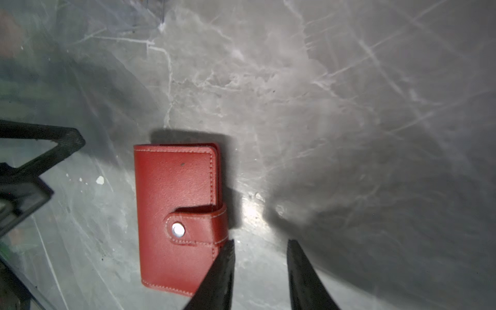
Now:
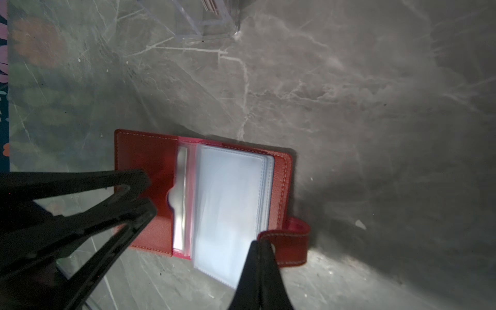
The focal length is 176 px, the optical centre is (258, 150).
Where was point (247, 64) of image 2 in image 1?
[171, 55]
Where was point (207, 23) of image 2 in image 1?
[136, 15]
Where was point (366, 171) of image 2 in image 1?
[262, 149]
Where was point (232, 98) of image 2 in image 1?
[160, 86]
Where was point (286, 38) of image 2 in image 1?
[200, 32]
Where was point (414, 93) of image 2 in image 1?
[294, 81]
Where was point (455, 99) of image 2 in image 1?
[321, 85]
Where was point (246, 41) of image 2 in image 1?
[169, 33]
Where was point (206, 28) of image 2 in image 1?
[136, 19]
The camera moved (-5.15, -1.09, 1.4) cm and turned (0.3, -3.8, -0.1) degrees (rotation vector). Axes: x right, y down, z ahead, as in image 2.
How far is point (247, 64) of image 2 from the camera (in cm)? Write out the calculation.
Same point in image 1: (171, 55)
Lens distortion: small, but non-square pixels can throw off triangulation
Depth ~ 12.9 cm
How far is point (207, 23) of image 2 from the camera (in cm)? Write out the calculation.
Same point in image 1: (136, 15)
Lens distortion: small, but non-square pixels can throw off triangulation
Depth ~ 13.6 cm
